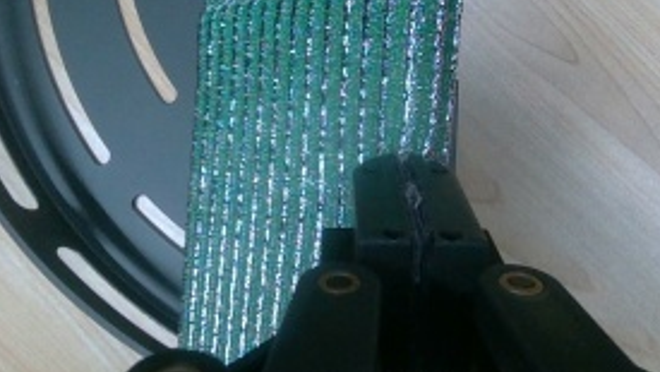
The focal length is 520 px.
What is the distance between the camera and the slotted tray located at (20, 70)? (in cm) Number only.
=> 24.0
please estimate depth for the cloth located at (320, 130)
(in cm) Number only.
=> 13.2
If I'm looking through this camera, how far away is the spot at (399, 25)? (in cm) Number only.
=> 11.4
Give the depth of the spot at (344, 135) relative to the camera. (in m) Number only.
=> 0.127
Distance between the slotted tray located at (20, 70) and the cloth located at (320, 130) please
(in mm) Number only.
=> 180
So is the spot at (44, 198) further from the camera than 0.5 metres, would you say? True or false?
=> false
